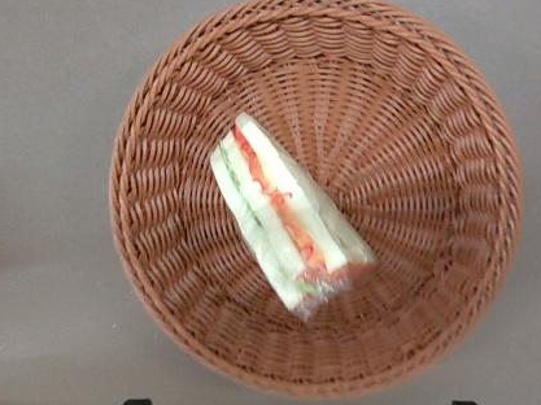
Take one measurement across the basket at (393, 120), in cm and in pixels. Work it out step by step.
Physical span ≈ 28.7 cm
Edges: (110, 192), (519, 192)
Apparent span = 519 − 110 = 409 px
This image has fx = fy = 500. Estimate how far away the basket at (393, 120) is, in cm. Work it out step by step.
Distance = focal length × physical span ÷ apparent span = 500 × 28.7 ÷ 409 = 35.1 cm
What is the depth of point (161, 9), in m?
0.37
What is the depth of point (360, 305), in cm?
41.8
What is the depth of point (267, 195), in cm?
32.5
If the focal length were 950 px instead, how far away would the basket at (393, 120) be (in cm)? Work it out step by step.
Distance = focal length × physical span ÷ apparent span = 950 × 28.7 ÷ 409 = 66.7 cm
